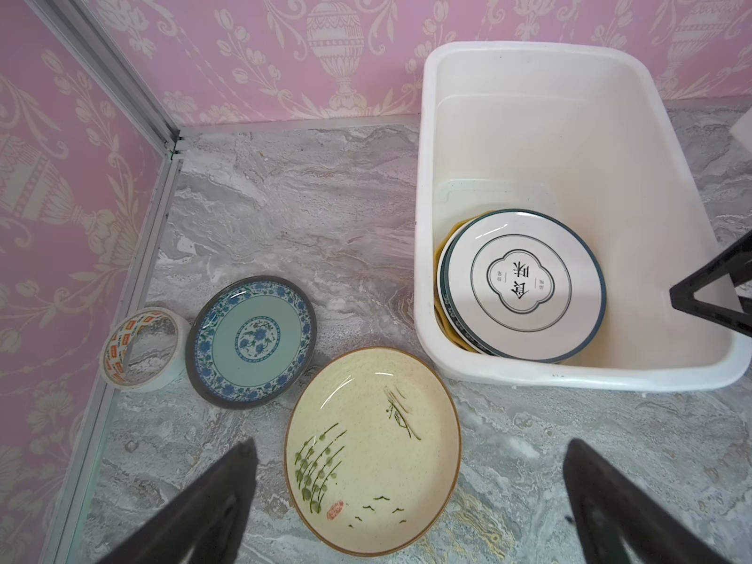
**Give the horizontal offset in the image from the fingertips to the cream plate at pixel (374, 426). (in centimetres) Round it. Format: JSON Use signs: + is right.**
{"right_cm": -4}

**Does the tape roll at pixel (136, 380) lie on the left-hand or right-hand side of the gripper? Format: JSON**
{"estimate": "left"}

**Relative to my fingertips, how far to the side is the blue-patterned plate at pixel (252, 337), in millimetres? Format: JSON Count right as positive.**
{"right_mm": -191}

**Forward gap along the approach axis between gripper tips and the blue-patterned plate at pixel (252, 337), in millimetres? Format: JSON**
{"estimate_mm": 260}

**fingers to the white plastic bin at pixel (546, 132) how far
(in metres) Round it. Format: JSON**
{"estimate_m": 0.44}

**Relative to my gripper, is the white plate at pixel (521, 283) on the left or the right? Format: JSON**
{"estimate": "right"}

